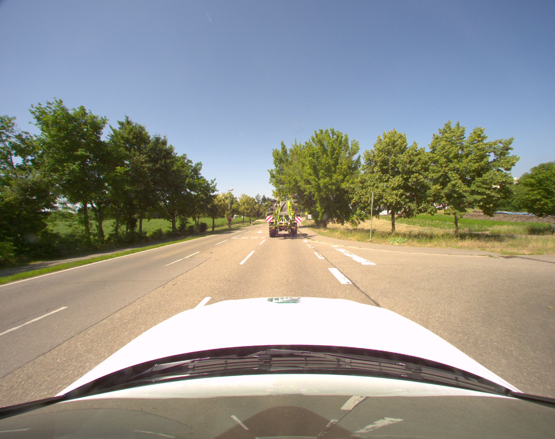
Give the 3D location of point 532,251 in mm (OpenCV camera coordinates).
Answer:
(11183, 1478, 9240)

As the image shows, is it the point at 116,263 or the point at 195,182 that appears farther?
the point at 195,182

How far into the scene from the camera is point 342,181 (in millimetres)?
25362

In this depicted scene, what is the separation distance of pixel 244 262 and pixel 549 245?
50.0ft

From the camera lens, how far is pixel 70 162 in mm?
12930

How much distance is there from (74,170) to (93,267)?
947cm

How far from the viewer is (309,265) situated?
6592 mm

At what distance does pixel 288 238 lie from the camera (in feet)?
52.5

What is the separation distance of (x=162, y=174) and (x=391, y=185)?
65.2ft

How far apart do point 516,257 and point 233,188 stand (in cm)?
3024

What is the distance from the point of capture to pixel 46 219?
42.5ft

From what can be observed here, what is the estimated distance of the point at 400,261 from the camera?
7.22 metres

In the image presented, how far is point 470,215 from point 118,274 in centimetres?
6840

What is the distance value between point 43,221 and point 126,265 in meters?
11.0

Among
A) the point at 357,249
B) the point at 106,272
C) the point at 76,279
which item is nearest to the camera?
the point at 76,279

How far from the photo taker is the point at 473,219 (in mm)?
47940

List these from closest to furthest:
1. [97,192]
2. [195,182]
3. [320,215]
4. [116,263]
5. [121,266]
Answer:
[121,266] < [116,263] < [97,192] < [195,182] < [320,215]

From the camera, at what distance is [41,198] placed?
40.4ft

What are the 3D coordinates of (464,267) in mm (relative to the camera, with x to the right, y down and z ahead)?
(5660, 1512, 6431)

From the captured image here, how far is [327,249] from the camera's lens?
33.0 feet

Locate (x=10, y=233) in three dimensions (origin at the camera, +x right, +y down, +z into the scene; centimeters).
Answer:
(-1440, 78, 1104)

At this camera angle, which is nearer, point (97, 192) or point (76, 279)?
point (76, 279)
